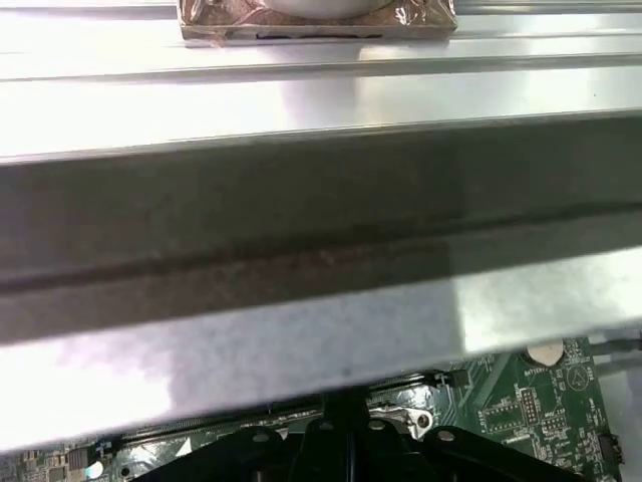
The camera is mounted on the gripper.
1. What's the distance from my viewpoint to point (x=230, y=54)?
0.217 m.
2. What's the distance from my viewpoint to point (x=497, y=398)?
0.189 m.
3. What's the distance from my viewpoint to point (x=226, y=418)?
0.167 m.
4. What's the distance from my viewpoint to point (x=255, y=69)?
0.218 m.
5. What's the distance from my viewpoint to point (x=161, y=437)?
0.162 m.
